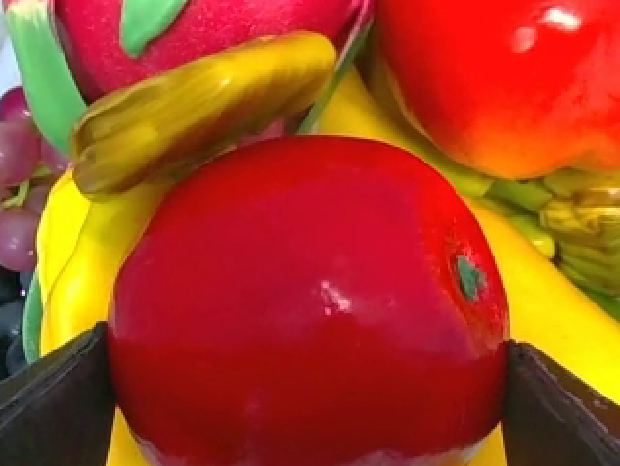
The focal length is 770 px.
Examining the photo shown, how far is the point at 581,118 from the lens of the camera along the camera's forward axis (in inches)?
6.82

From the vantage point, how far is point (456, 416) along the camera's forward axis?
127mm

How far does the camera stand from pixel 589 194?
0.699ft

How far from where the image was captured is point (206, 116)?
136mm

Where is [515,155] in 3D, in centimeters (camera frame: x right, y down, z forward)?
(4.9, -1.8, 18.2)

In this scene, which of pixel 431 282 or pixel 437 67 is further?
pixel 437 67

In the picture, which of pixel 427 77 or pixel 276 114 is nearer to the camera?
pixel 276 114

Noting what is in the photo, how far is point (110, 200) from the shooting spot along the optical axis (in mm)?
160

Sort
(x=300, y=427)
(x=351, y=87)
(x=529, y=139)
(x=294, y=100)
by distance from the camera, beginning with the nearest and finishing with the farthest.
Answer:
(x=300, y=427) → (x=294, y=100) → (x=529, y=139) → (x=351, y=87)

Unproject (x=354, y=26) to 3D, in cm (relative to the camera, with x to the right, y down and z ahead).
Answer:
(1.1, -5.1, 19.0)

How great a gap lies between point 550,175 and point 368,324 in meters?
0.12

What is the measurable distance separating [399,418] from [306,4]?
0.332ft

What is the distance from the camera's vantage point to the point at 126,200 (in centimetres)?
16.0

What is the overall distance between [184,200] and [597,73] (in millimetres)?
96

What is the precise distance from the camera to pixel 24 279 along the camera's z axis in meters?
0.24

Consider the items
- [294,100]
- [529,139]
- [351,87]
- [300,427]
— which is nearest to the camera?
[300,427]

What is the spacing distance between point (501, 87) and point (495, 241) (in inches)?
1.67

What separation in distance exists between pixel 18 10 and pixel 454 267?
4.60 inches

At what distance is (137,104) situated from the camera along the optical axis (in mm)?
135

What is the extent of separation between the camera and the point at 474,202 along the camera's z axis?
0.21 metres

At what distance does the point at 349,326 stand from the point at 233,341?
0.02 metres

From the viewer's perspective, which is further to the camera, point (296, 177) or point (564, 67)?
point (564, 67)

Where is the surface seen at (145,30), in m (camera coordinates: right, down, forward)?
(-0.035, -0.043, 0.165)
